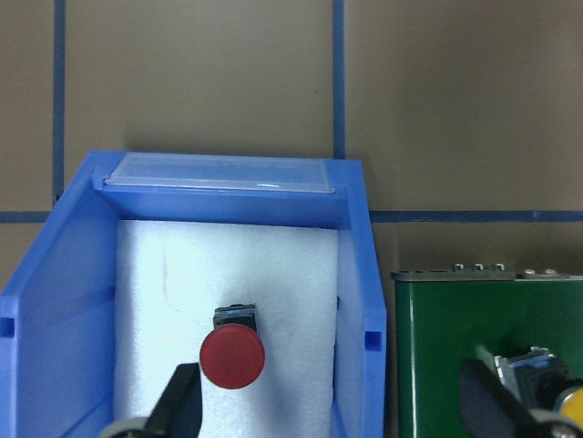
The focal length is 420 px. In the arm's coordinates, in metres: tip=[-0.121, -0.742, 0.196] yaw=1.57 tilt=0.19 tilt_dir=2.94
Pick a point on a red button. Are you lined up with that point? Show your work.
Red button: pixel (231, 350)
Spot straight below the gripper: (304, 311)
Error right in the picture: about -0.046 m
Error up in the picture: about -0.010 m
Picture right, in the arm's axes = (cos(yaw), sin(yaw)) = (cos(1.57), sin(1.57)) = (0.001, 1.000)
Picture up, in the arm's axes = (-sin(yaw), cos(yaw)) = (-1.000, 0.001)
Move = error right * picture right + error up * picture up = -0.046 * (0.001, 1.000) + (-0.010) * (-1.000, 0.001) = (0.010, -0.046) m
Target = tip + move = (-0.121, -0.742) + (0.010, -0.046) = (-0.111, -0.788) m
Length of the move = sqrt(0.010^2 + (-0.046)^2) = 0.047 m
Lined up (within 0.02 m)? 0.047 >= 0.02, so no
